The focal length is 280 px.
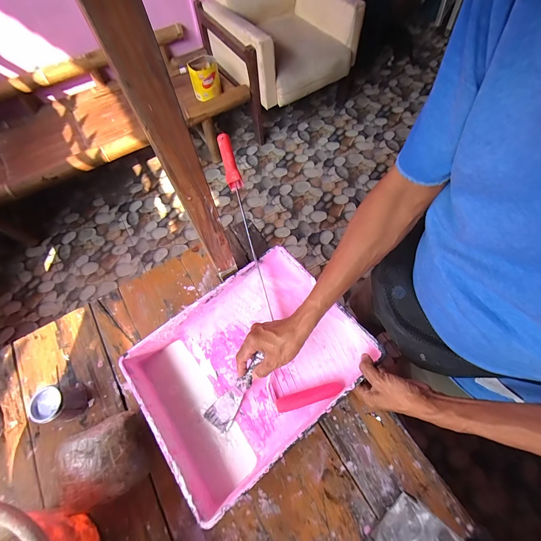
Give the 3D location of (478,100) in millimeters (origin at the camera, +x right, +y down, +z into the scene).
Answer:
(170, -139, 227)

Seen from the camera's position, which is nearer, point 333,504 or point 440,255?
point 440,255

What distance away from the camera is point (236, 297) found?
1.781 feet

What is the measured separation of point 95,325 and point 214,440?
0.338 m

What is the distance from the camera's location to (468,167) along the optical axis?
261mm

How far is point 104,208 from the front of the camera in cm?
167.8

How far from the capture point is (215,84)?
4.989ft

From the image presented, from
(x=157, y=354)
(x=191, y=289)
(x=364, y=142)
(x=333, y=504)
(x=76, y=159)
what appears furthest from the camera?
(x=364, y=142)

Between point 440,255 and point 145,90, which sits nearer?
point 145,90

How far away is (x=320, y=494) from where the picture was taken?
0.434 m

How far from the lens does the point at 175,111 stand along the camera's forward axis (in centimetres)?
24.4

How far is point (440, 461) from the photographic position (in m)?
1.056

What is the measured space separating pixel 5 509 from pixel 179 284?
39.1 cm

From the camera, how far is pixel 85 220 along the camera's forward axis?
164.9 cm

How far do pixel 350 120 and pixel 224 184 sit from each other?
1.032 metres

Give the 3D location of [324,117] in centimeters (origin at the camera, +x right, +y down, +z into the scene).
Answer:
(39.1, -111.0, 201.2)

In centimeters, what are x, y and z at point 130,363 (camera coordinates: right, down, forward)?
(-23.7, 15.8, 47.1)

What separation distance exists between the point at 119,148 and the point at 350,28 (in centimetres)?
141.0

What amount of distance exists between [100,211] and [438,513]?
193.2cm

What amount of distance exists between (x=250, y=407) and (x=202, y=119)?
1591 mm

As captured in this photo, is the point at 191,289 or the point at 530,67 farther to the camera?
the point at 191,289

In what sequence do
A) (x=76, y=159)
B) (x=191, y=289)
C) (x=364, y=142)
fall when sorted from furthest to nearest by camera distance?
(x=364, y=142) → (x=76, y=159) → (x=191, y=289)

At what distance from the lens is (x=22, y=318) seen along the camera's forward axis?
1.383 m
